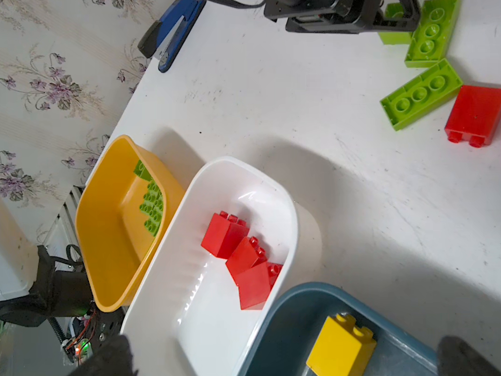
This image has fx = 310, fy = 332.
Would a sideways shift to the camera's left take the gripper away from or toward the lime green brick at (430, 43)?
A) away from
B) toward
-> A
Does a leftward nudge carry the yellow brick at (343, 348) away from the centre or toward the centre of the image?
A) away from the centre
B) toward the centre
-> B
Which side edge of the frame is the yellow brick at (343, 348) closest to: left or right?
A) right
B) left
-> A
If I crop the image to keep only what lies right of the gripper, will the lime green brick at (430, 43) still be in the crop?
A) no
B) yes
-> B
